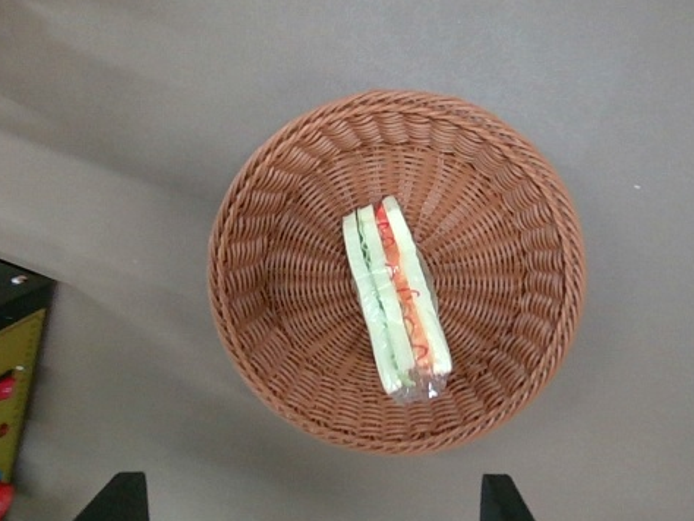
Operator: How far past the fingertips, in the pointing direction, is the reddish-brown wicker basket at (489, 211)? Tell me briefly.
Robot: The reddish-brown wicker basket: 31.9 cm.
Operator: My fingers vs the reddish-brown wicker basket: how far apart, left to right? Reply in plain English.
Robot: 12.0 cm right to line up with the reddish-brown wicker basket.
